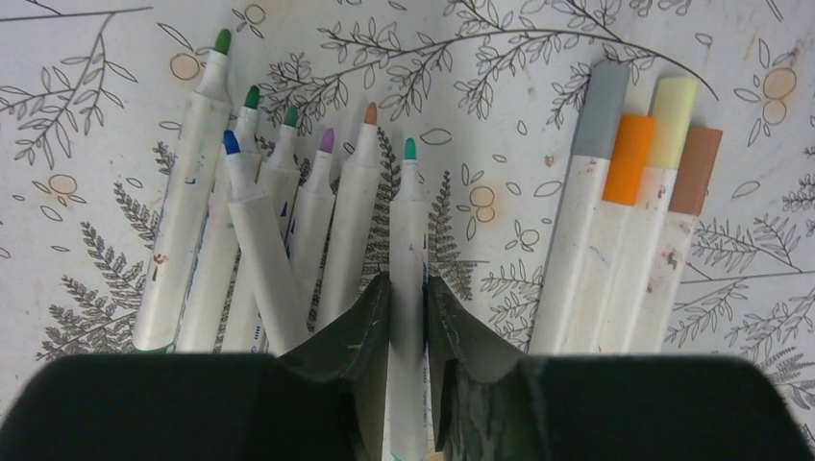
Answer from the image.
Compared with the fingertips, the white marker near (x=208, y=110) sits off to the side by 6.1 centimeters to the left.
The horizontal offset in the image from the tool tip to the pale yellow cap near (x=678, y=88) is 9.2 centimeters to the right.
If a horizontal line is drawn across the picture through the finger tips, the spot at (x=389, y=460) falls below it.
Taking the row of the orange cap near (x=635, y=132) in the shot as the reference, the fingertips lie below it.
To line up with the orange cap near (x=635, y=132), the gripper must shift right.
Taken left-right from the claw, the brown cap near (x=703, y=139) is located 10.3 centimeters to the right.
